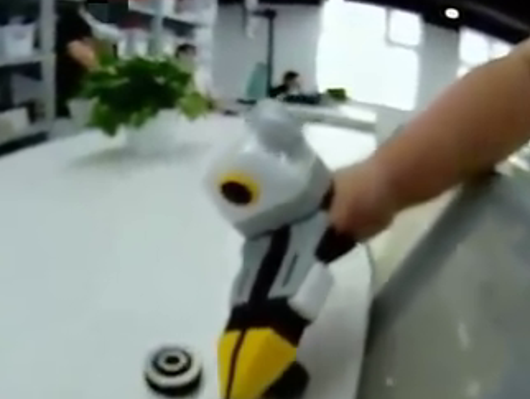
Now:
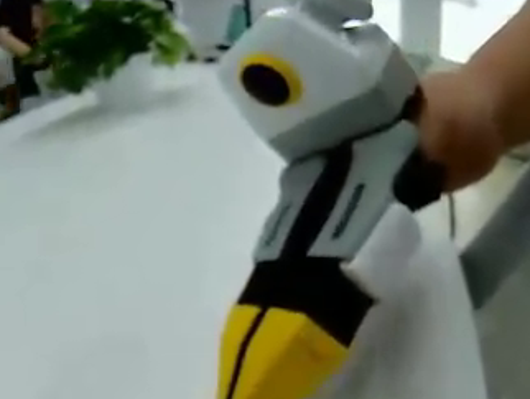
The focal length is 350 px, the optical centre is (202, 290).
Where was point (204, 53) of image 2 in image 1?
[225, 106]
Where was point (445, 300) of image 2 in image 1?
[347, 316]
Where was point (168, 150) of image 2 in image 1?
[179, 199]
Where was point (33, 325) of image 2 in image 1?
[77, 300]
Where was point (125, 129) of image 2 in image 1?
[147, 174]
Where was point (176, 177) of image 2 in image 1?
[182, 220]
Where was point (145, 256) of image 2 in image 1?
[154, 269]
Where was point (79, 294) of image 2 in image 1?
[109, 286]
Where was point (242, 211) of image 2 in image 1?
[223, 249]
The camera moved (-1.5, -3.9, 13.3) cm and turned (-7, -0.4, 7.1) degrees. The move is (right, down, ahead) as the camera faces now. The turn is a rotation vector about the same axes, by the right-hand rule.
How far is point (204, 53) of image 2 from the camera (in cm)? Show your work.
Same point in image 1: (225, 106)
Lens distortion: too large to triangulate
Depth by eye ≈ 164.9 cm
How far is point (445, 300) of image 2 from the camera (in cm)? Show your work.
Same point in image 1: (347, 316)
Lens distortion: too large to triangulate
Depth by eye ≈ 19.3 cm
